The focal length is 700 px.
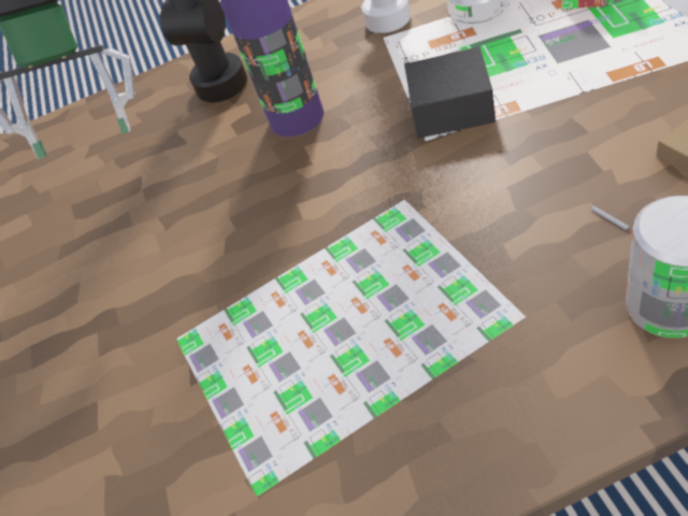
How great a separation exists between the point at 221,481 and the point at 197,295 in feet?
0.745

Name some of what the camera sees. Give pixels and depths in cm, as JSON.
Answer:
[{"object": "box", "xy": [449, 92], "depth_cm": 82.2}]

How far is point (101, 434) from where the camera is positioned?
0.693 meters

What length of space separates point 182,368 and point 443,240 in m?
0.306

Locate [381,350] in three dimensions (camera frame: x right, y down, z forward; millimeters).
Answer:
(36, 90, 677)

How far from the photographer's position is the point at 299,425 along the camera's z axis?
2.123 feet

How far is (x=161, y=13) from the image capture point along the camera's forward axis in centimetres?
93.5

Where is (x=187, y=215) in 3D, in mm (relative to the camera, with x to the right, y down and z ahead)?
(-195, -53, 871)

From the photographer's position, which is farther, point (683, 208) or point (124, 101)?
point (124, 101)

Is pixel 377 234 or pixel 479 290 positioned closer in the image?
pixel 479 290

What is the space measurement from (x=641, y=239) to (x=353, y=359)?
0.283 m

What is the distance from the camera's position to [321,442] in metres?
0.631

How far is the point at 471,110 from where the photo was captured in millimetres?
829

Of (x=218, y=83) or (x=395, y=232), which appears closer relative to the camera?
(x=395, y=232)

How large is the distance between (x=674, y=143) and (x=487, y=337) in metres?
0.292

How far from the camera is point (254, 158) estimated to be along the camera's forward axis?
2.990 ft

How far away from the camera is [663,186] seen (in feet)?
2.372

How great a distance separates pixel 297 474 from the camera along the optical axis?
617 mm
